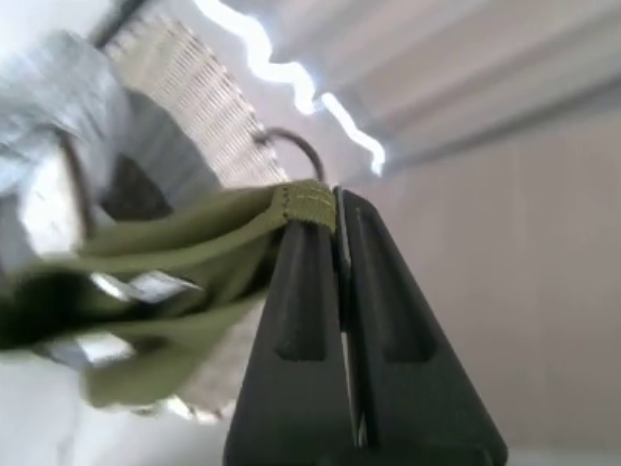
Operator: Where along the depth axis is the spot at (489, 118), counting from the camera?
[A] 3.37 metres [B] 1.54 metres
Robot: B
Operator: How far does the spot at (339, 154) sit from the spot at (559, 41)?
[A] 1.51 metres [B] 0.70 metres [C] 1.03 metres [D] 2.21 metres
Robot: B
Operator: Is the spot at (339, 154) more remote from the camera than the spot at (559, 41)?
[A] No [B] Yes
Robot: B
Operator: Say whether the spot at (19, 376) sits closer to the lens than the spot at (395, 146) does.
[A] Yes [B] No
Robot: A
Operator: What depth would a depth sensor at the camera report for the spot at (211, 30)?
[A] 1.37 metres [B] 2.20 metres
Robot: A
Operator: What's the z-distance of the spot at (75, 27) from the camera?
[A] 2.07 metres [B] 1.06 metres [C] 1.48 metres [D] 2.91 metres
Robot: B
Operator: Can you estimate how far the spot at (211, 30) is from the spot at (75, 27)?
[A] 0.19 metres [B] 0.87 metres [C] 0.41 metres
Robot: C
